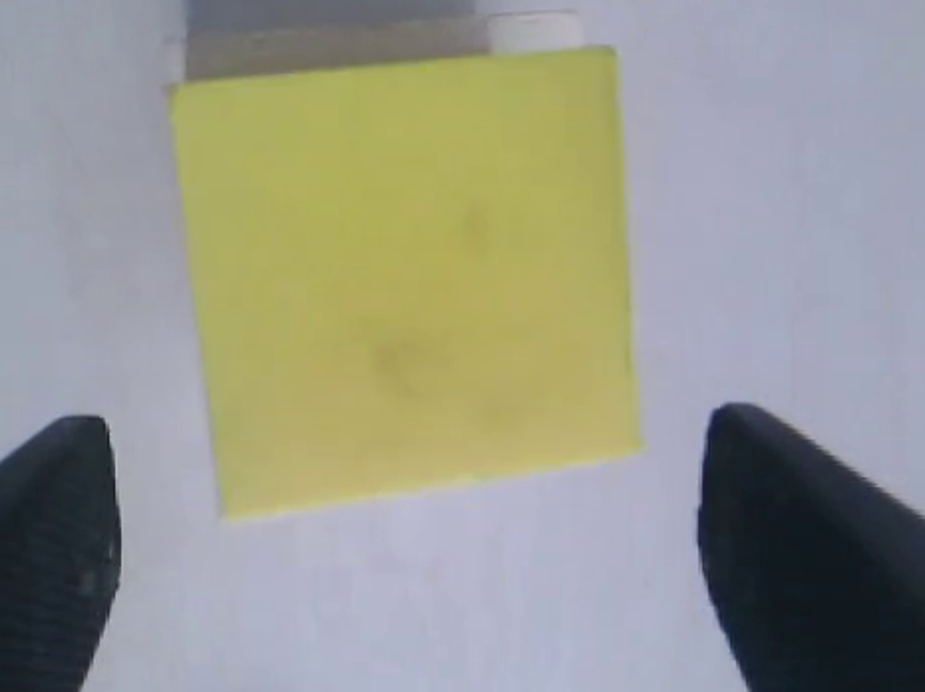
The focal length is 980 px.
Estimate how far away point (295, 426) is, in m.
0.132
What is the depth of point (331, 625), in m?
0.284
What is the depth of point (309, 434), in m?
0.133
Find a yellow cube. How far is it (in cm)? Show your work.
Pixel: (408, 227)
Edge pixels: (196, 300), (628, 261)
Size in pixels = √((628 − 196)² + (300 − 261)²) = 434 px
Actual size ≈ 5.9 cm
Distance from the camera = focal length × actual size ÷ size in pixels = 980 × 5.9 ÷ 434 = 13.3 cm
